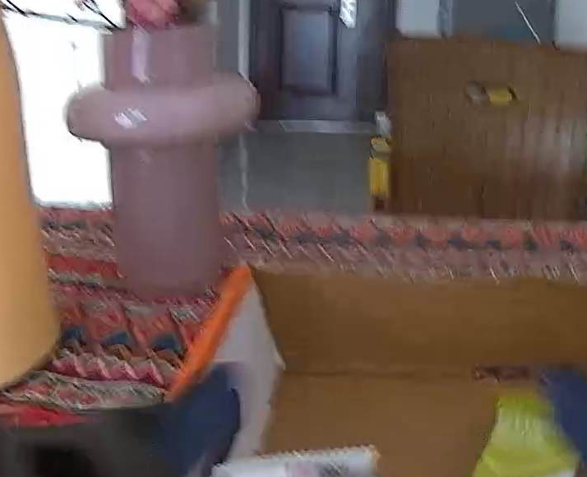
Estimate the true distance between pixel [556, 291] and pixel [584, 266].
A) 185.0 centimeters B) 44.1 centimeters C) 90.3 centimeters D) 21.5 centimeters
D
Taking depth into account, what's the distance between pixel [371, 317] and pixel [537, 138]?
A) 87.9 centimeters B) 59.1 centimeters
A
How far is pixel [537, 138] from where the picture was taken?
A) 25.6 centimeters B) 108.9 centimeters C) 52.8 centimeters D) 12.4 centimeters
B
Which is farther from the spot the photo was taken from, pixel [584, 266] or pixel [371, 317]?
A) pixel [371, 317] B) pixel [584, 266]
B
distance from camera to pixel [407, 49]?
A) 111.6 centimeters B) 545.7 centimeters C) 189.4 centimeters D) 321.5 centimeters
A
Guess how far pixel [470, 451] is from the lens.
A) 29.4 centimeters B) 60.0 centimeters
A
